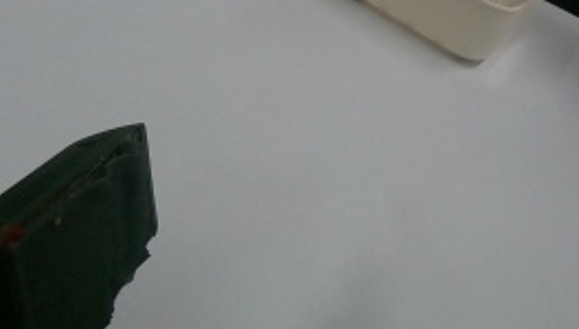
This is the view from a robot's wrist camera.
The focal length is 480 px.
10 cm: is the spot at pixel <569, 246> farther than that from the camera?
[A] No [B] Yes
[B]

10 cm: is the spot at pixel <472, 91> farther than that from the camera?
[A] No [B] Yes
[B]

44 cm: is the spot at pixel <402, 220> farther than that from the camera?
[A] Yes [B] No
[B]

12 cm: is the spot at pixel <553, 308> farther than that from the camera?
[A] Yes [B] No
[A]

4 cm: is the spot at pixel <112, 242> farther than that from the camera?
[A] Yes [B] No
[A]

